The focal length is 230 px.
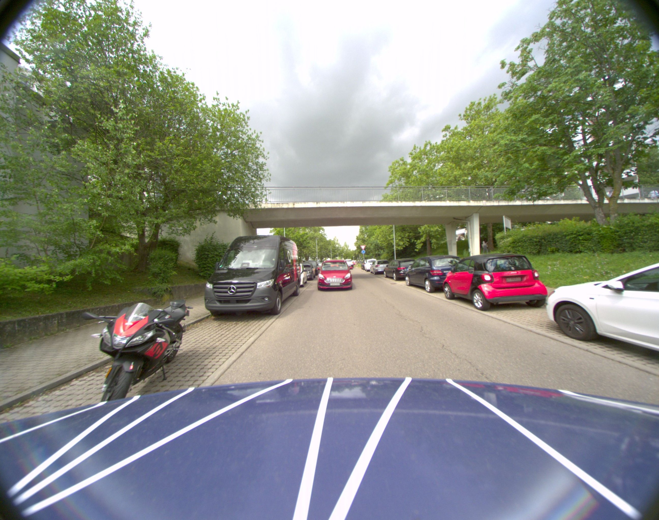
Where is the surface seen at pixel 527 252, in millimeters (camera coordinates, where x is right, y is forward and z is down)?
(10524, 12373, -519)

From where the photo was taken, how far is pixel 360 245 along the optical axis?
129 feet

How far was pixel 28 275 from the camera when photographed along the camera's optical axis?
591 centimetres

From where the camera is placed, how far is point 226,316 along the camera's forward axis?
5.84m

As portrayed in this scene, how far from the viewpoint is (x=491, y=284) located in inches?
244

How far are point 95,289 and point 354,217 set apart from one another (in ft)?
49.2

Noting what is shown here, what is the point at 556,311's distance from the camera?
428 centimetres

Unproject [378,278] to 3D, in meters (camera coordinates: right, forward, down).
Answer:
(3.99, 19.32, 1.36)

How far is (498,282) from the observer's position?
6.09 metres

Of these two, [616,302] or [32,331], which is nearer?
[616,302]

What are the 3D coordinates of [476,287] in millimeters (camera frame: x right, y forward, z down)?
(4162, 6628, 719)

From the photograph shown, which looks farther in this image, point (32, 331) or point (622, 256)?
point (622, 256)

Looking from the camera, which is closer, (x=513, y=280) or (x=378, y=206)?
(x=513, y=280)

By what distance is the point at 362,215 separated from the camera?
59.4 feet

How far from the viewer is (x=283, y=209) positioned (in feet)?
54.7

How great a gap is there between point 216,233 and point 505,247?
18634 mm

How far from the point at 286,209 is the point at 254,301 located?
11.9m

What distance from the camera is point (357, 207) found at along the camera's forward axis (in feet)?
56.2

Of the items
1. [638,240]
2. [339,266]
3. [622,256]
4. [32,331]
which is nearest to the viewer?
[32,331]

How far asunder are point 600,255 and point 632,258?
1.10 m

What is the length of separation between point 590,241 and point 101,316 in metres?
17.5

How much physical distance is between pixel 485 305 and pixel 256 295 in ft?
20.1

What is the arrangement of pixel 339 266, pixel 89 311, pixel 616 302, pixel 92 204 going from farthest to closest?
pixel 339 266 → pixel 92 204 → pixel 89 311 → pixel 616 302
